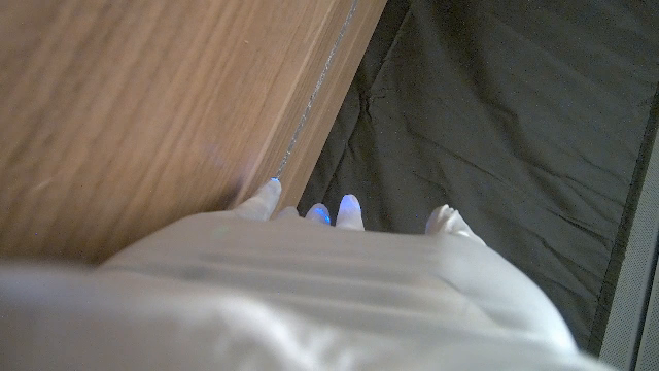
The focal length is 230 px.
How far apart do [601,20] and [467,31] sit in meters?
0.399

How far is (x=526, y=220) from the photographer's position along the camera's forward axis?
0.586 metres

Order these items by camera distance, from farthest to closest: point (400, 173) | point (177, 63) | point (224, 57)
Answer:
point (400, 173)
point (224, 57)
point (177, 63)

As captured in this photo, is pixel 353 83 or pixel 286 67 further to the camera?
pixel 353 83

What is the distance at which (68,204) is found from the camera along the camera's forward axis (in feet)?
0.257

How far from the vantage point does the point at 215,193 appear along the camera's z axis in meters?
0.169

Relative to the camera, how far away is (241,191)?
0.701ft

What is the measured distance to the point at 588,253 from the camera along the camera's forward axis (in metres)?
0.589

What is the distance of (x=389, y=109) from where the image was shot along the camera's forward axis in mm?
594

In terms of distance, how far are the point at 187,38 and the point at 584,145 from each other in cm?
90.2

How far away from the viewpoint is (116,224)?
0.100m

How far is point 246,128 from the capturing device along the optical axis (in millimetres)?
175

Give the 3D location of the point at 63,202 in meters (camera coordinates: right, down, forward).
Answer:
(-0.089, 0.003, 0.076)

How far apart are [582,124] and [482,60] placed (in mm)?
314

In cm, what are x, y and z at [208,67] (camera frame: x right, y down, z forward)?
(-6.2, -5.7, 11.4)

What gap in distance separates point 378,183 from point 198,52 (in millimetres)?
500

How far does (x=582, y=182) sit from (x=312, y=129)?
730 mm

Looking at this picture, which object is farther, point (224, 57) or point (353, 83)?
point (353, 83)

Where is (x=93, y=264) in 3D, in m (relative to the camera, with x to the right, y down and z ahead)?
(-0.101, 0.028, 0.097)

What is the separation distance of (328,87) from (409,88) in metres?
0.324

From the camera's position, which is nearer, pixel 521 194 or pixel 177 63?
pixel 177 63

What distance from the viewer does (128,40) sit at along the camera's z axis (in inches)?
2.96

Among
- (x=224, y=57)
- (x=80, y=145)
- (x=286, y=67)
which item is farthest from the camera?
(x=286, y=67)
